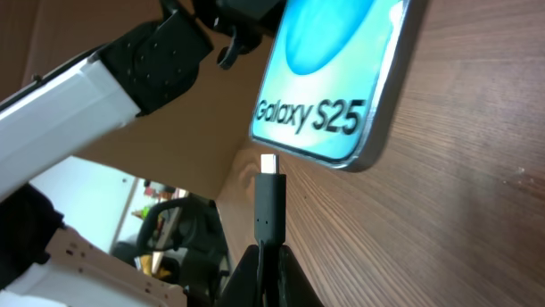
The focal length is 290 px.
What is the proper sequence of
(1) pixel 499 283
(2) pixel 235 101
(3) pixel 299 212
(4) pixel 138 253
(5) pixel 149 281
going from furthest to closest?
1. (4) pixel 138 253
2. (2) pixel 235 101
3. (3) pixel 299 212
4. (5) pixel 149 281
5. (1) pixel 499 283

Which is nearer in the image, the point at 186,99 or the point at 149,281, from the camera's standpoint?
the point at 149,281

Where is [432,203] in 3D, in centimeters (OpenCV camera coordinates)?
(16.1, 5.0, 29.2)

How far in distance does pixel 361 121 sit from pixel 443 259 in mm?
261

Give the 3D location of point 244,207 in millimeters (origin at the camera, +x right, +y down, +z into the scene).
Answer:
(-68, 133, 714)

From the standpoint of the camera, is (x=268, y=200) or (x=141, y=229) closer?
(x=268, y=200)

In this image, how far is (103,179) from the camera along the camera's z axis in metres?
2.02

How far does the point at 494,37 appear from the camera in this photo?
0.950 ft

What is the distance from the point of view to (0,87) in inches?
27.12

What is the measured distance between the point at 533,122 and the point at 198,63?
0.907 ft

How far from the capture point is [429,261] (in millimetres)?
275

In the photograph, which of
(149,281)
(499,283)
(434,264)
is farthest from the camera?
(149,281)

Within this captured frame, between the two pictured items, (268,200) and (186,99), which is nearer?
(268,200)

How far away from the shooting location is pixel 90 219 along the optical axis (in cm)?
200.8

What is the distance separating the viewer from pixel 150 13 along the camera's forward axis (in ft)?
2.48

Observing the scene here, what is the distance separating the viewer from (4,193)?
253 mm

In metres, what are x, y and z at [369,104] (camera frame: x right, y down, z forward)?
(0.022, -0.011, 0.067)

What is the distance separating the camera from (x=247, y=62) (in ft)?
2.68

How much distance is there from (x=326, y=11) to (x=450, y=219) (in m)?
0.26

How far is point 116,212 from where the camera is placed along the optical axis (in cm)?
207.3

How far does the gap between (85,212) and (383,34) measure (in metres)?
2.38

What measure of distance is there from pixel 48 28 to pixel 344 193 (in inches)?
31.01

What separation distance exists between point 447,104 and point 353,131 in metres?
0.30
